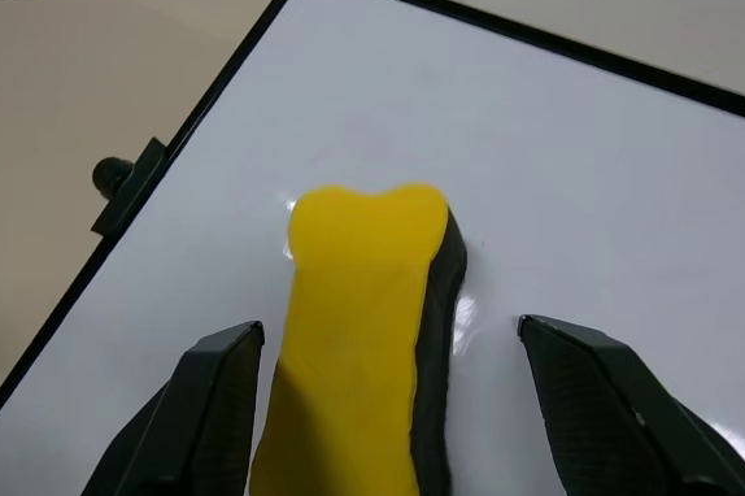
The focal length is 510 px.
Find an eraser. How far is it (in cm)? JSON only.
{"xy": [358, 412], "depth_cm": 9.6}
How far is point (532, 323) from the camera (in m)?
0.101
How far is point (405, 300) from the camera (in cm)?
10.0
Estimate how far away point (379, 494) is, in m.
0.091
